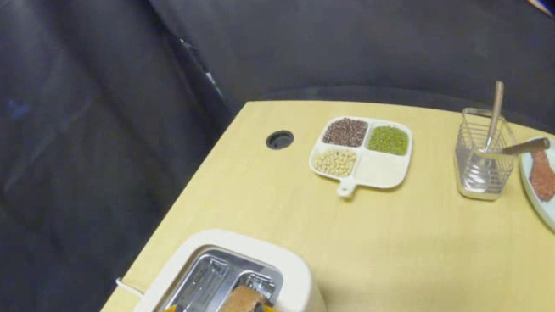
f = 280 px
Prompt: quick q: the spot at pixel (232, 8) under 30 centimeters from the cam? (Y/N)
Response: N

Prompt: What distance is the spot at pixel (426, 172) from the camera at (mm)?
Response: Maybe 403 millimeters.

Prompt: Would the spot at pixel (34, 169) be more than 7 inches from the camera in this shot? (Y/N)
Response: Y

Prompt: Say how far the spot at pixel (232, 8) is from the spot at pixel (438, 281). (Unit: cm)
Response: The distance is about 68.6 centimeters.

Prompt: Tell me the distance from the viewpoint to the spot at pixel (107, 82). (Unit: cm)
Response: 53.1 centimeters or so.

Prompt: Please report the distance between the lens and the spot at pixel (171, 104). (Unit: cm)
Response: Roughly 67.9 centimeters from the viewpoint.

